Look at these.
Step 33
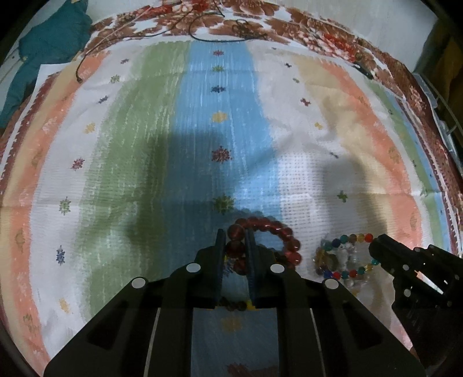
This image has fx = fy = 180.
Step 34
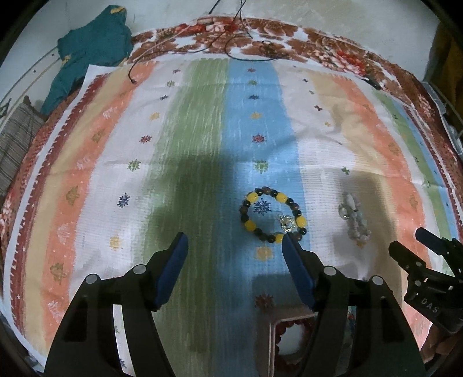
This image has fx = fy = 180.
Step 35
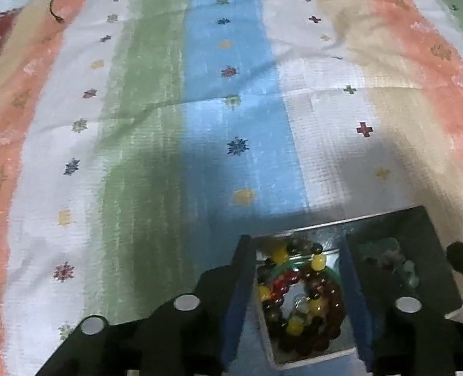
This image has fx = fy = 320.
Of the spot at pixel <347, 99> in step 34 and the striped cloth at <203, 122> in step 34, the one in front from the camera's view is the striped cloth at <203, 122> in step 34.
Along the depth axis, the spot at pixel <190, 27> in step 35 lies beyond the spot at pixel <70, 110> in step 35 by 6.4 centimetres.
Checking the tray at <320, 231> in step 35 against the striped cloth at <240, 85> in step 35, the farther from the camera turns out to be the striped cloth.
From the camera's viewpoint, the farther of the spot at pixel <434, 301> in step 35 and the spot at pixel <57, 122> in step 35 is the spot at pixel <57, 122> in step 35.
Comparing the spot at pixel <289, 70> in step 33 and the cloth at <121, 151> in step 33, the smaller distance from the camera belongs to the cloth at <121, 151> in step 33.
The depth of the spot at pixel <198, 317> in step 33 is 12.6 centimetres.
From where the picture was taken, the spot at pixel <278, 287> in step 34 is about 17.7 centimetres away.
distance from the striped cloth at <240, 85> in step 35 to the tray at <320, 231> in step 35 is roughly 21.5 centimetres
